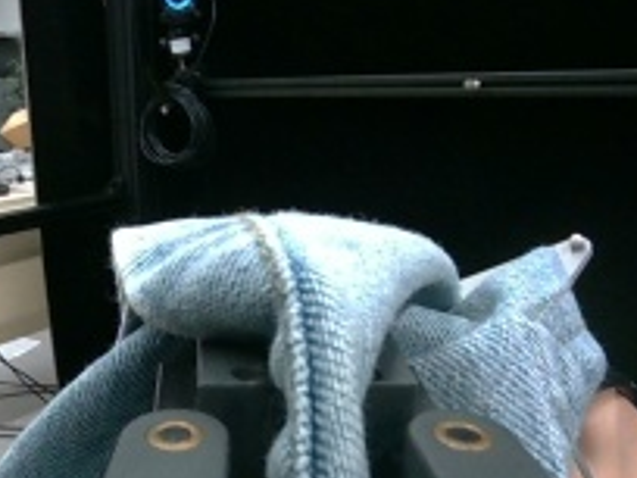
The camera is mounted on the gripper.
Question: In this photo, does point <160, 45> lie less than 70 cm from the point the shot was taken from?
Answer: no

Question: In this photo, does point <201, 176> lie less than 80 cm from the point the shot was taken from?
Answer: no

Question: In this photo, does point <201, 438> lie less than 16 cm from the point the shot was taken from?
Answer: yes

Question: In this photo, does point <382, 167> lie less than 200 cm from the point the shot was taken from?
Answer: yes

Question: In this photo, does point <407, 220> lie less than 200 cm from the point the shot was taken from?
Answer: yes

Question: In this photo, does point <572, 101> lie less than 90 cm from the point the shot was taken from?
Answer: no

